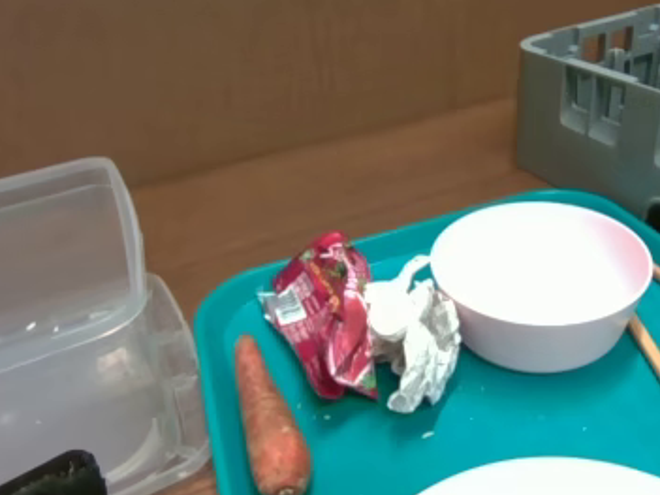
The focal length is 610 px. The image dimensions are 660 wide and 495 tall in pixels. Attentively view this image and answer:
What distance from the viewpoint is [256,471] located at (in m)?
0.272

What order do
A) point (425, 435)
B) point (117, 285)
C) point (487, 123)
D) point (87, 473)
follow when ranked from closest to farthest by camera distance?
point (87, 473) < point (425, 435) < point (117, 285) < point (487, 123)

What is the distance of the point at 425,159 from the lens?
57.4cm

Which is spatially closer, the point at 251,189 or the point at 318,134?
the point at 251,189

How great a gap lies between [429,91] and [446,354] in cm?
41.0

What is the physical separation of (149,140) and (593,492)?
496 mm

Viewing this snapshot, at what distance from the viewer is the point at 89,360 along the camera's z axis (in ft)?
1.285

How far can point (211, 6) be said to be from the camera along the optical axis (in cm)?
55.6

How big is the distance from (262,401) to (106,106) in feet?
1.232

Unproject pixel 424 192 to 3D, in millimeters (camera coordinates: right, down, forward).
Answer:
(81, -46, 518)

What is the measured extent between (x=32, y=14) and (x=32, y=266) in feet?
0.789

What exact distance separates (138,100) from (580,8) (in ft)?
1.546

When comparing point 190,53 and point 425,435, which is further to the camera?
point 190,53

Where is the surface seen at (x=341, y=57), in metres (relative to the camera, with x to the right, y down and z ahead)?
(0.013, -0.185, 0.607)

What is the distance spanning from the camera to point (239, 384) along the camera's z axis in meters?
0.328

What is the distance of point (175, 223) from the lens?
537mm

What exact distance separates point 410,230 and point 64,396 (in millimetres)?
242

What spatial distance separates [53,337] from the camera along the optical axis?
0.416 metres

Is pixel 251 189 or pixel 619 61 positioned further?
pixel 251 189

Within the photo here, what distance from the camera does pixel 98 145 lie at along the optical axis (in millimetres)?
590

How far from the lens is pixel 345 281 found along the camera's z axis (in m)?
0.375

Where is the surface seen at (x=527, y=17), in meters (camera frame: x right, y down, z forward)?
(0.212, -0.245, 0.640)

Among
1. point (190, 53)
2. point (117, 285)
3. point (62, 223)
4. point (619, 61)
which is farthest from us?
point (190, 53)
